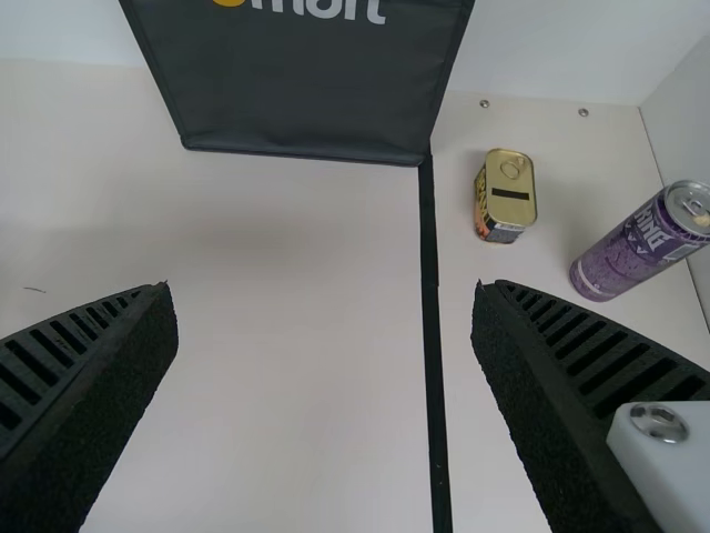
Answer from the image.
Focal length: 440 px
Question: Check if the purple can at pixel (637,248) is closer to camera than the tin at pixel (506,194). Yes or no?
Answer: yes

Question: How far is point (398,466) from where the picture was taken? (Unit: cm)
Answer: The depth is 39.7 cm.

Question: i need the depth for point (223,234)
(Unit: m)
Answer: 0.483 m or so.

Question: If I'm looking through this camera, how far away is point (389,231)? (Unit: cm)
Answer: Estimated at 50.1 cm.

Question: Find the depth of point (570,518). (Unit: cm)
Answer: 6.6 cm, roughly.

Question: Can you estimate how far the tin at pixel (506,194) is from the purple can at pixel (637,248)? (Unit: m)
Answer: Just about 0.140 m.

